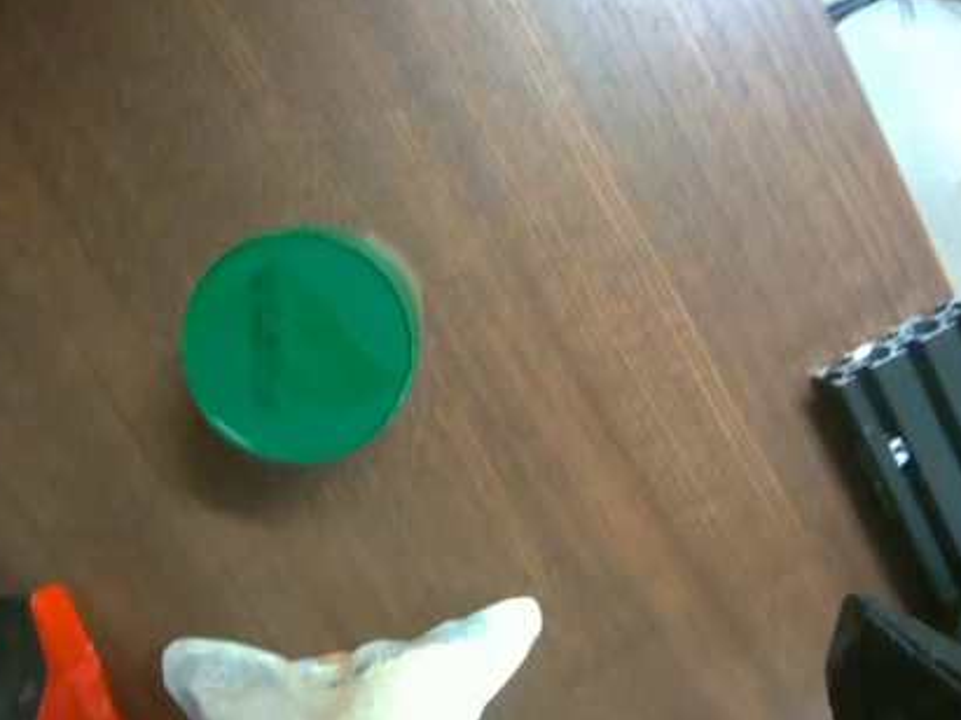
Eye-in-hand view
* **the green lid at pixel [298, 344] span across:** 6.7 cm
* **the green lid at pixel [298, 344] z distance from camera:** 21.1 cm
